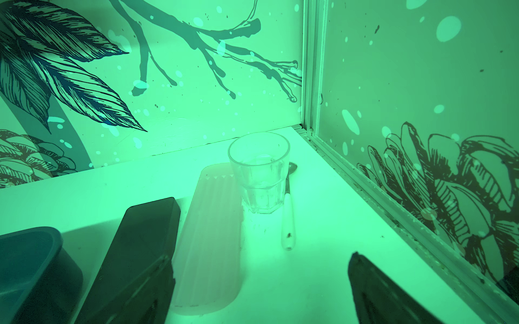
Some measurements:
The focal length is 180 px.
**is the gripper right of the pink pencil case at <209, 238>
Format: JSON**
{"estimate": true}

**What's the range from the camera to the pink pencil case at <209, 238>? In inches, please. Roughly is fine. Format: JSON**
{"estimate_in": 10}

